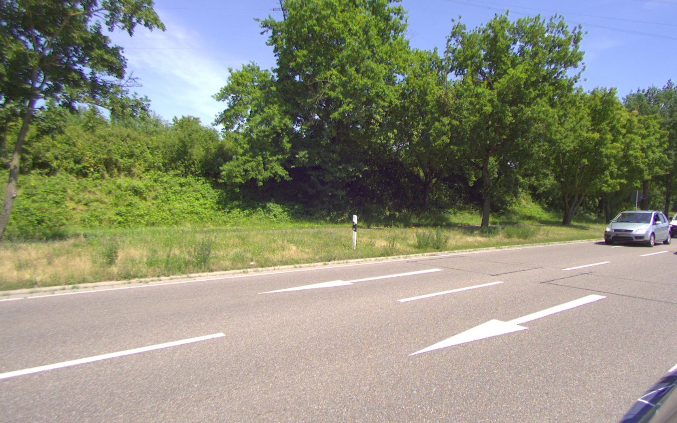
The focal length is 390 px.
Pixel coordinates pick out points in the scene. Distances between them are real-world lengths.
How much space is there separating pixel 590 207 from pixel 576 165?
3876 centimetres

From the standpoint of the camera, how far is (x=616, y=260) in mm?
11821

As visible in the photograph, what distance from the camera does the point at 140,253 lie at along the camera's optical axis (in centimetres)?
908

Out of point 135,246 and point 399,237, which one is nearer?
point 135,246

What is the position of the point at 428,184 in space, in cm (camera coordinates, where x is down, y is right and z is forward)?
(-235, 815, 3555)

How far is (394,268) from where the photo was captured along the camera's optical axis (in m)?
9.81

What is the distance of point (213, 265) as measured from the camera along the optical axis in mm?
8991

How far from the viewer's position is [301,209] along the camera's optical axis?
22.5 m

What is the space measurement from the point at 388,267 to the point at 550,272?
12.4 ft

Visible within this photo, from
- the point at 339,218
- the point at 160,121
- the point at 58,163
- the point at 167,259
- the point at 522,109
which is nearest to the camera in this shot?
the point at 167,259

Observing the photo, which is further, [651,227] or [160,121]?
[160,121]

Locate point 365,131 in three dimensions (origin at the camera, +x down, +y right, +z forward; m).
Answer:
(-4.53, 1.61, 23.03)

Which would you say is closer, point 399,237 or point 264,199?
point 399,237

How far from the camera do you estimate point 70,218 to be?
50.3 feet

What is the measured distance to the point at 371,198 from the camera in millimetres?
30161

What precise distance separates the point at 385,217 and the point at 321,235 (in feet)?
41.9

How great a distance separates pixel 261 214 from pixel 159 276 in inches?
492

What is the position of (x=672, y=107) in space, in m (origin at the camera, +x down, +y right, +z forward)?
(-9.63, 32.13, 38.00)

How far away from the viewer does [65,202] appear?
1567 centimetres

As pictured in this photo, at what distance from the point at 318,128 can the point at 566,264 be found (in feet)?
52.3

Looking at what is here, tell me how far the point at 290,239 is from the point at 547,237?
13165 mm

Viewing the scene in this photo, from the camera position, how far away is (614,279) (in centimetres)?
844

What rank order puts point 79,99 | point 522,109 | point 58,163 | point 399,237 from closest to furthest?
point 79,99, point 399,237, point 522,109, point 58,163
